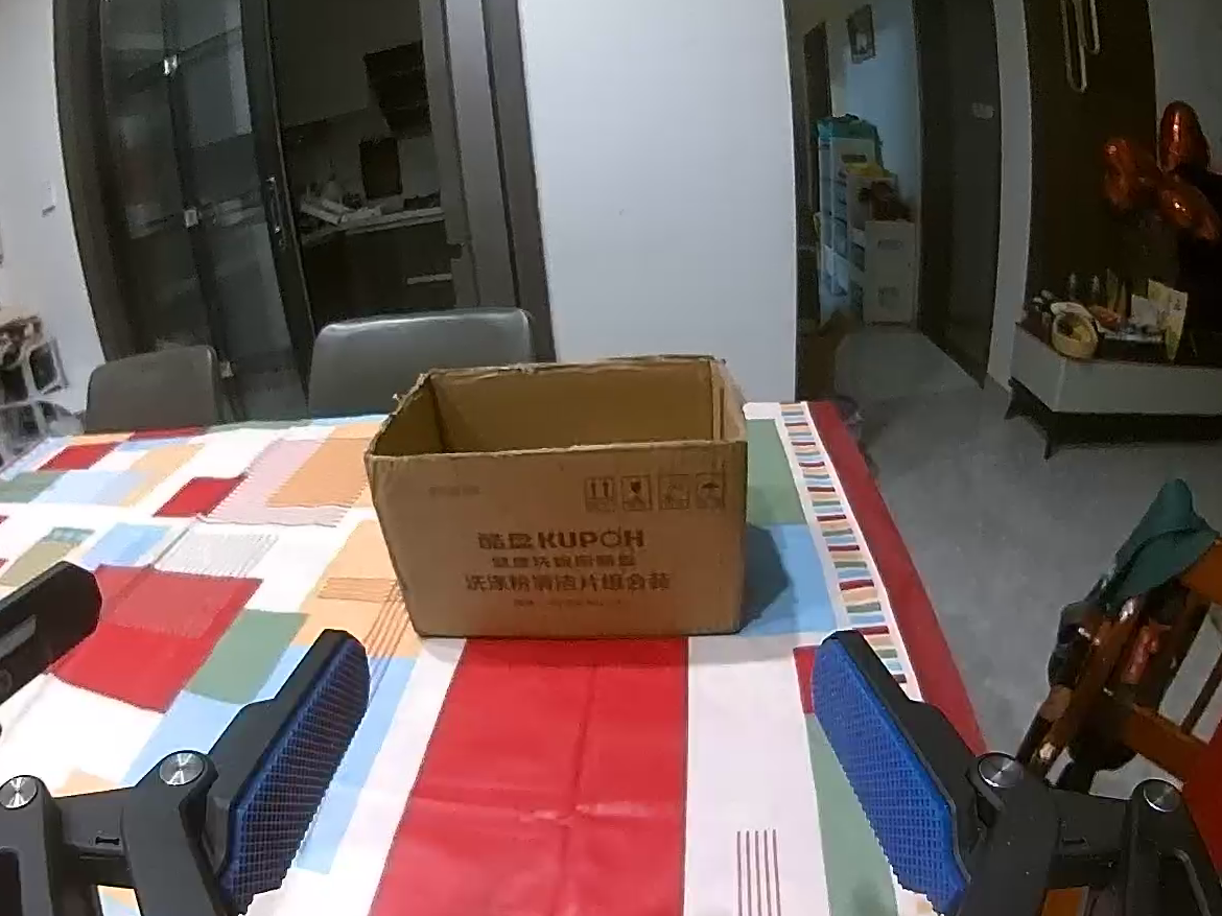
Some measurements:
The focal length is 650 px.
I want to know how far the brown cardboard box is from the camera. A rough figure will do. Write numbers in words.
Thirty-eight centimetres.
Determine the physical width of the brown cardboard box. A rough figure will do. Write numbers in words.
Twenty-three centimetres.
